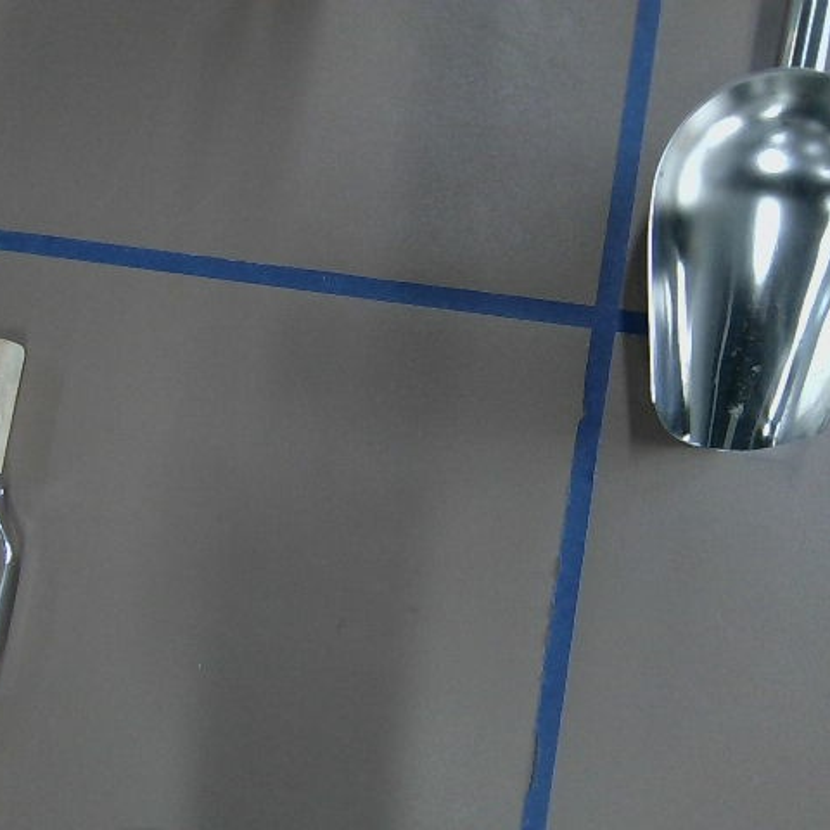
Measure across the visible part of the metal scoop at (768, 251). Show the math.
Actual size ≈ 14.2 cm
Edge pixels: (768, 71), (768, 446)
Apparent size = 446 − 71 = 375 px
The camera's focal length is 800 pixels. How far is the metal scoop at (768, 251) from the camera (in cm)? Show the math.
Depth = focal length × actual size ÷ apparent size = 800 × 14.2 ÷ 375 = 30.3 cm
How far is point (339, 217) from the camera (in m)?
0.360
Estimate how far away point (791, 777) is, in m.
0.317
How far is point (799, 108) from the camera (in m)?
0.301
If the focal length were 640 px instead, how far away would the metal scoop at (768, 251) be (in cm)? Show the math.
Depth = focal length × actual size ÷ apparent size = 640 × 14.2 ÷ 375 = 24.2 cm
